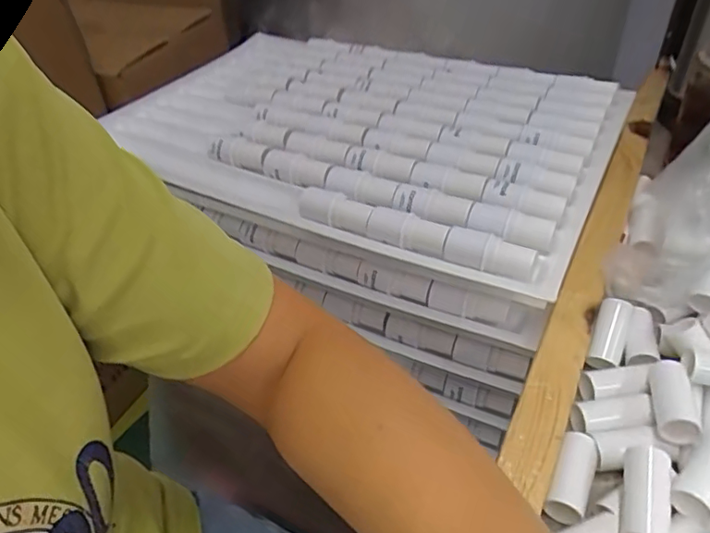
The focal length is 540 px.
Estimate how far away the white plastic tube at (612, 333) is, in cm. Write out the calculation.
Edge pixels: (617, 298), (600, 368)
Physical size: about 4.8 cm
Size in pixels = sqrt((617 - 600)^2 + (368 - 298)^2) = 72 px
Distance = focal length * physical size / size in pixels = 540 * 4.8 / 72 = 36.0 cm
